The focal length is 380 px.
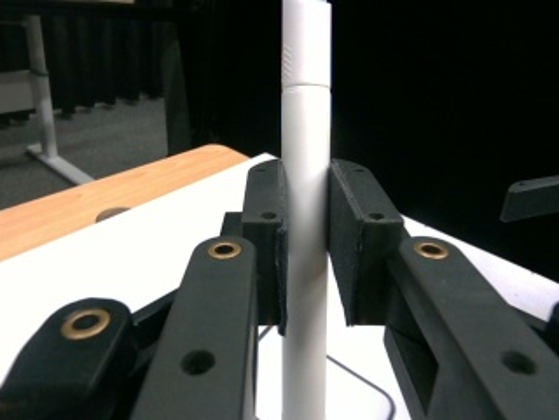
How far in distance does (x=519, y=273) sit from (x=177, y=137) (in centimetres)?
137.9

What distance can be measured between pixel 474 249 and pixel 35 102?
1814 mm

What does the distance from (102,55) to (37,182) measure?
1089 mm

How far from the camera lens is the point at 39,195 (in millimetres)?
1557

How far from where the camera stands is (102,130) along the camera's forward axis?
2.213m

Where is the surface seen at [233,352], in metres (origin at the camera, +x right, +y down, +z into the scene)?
(-0.006, 0.020, 0.052)

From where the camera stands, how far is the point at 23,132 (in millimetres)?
2013

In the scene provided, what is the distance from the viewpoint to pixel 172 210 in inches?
16.10

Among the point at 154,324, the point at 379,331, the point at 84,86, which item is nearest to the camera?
the point at 154,324

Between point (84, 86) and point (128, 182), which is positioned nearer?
point (128, 182)

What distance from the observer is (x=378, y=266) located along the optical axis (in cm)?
8.4

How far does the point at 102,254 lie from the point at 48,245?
0.154 ft

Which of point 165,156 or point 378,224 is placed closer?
point 378,224

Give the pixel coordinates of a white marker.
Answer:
(306, 175)

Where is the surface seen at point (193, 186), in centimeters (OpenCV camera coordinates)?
(-10.4, -2.8, 45.9)

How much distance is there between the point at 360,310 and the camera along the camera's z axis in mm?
88

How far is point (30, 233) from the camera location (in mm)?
362

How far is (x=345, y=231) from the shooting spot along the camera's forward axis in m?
0.094
